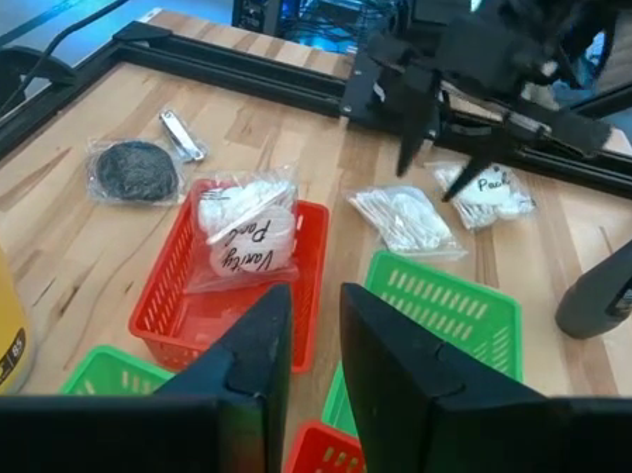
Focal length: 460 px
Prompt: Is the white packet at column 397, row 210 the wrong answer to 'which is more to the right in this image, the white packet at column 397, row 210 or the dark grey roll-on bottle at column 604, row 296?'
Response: Yes.

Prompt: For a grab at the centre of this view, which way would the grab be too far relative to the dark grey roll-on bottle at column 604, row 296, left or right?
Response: Left.

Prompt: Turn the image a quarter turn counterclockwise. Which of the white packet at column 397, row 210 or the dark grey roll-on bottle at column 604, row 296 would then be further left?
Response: The white packet.

